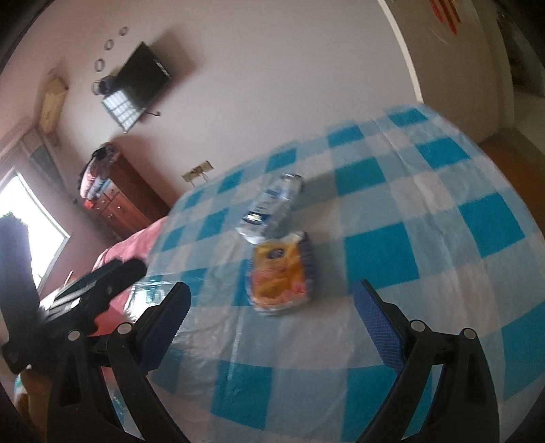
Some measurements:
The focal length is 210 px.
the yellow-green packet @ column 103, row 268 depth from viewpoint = no yellow-green packet visible
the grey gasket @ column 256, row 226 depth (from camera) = can't see any grey gasket
